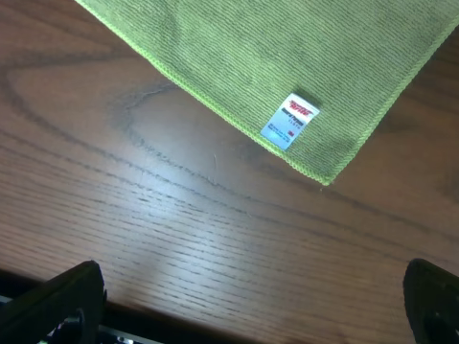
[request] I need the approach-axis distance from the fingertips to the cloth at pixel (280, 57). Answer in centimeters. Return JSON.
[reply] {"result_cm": 13.9}
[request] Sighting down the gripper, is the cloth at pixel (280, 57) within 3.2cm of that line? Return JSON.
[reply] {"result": false}
